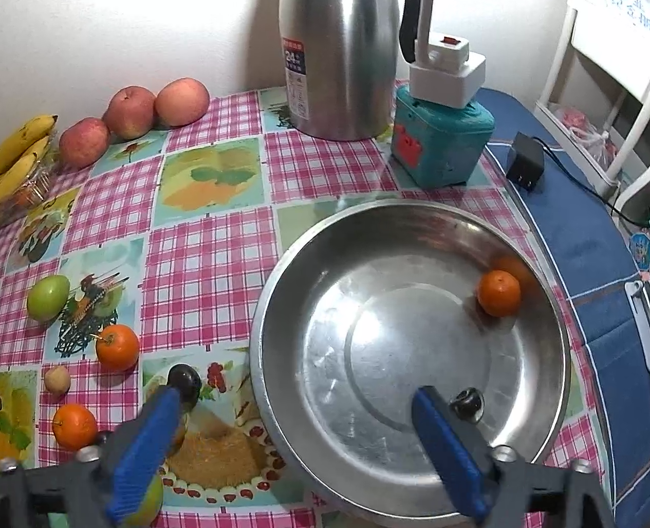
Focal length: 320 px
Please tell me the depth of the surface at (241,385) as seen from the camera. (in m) 0.202
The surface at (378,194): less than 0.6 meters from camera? yes
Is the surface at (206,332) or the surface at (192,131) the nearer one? surface at (206,332)
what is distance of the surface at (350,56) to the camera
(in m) 0.262
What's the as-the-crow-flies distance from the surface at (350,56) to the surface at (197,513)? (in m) 0.405
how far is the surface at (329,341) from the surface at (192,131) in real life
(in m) 0.321
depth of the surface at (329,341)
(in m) 0.219
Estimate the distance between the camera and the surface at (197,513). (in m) 0.150
